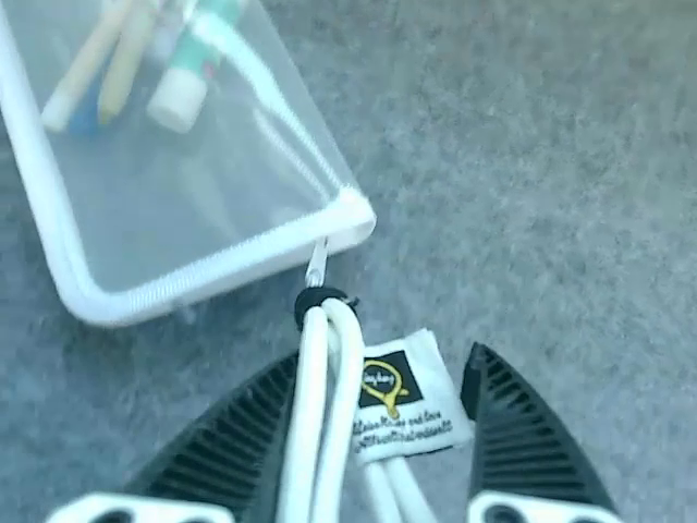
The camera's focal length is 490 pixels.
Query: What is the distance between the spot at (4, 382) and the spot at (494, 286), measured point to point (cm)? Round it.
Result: 21 centimeters
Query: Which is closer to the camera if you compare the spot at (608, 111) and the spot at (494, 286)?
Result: the spot at (494, 286)
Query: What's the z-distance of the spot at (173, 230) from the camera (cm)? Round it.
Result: 21 centimeters
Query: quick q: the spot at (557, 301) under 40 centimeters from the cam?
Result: yes
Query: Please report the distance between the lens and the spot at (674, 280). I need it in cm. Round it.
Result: 24 centimeters
